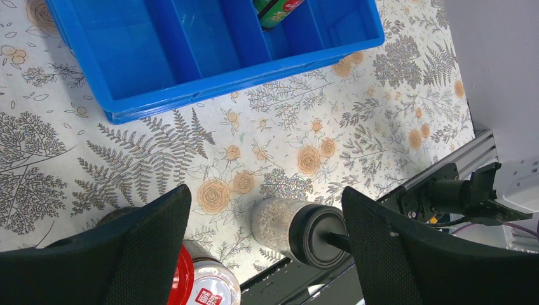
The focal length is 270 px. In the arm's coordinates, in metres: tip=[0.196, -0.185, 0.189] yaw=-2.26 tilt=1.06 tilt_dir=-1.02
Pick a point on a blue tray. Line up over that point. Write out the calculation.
Blue tray: at (169, 53)
Where the gripper would land: (187, 186)
Gap right in the picture: about -0.027 m
Gap up in the picture: about 0.144 m
Picture right, in the arm's axes = (cos(yaw), sin(yaw)) = (cos(-2.26), sin(-2.26)) = (-0.636, -0.772)
Picture up, in the arm's axes = (-sin(yaw), cos(yaw)) = (0.772, -0.636)
Move = gap right * picture right + gap up * picture up = -0.027 * (-0.636, -0.772) + 0.144 * (0.772, -0.636) = (0.128, -0.071) m
New position = tip + move = (0.196, -0.185) + (0.128, -0.071) = (0.324, -0.256) m
Length of the move = sqrt(0.128^2 + (-0.071)^2) = 0.146 m
Lined up before moving (within 0.02 m)? 0.146 >= 0.02, so no
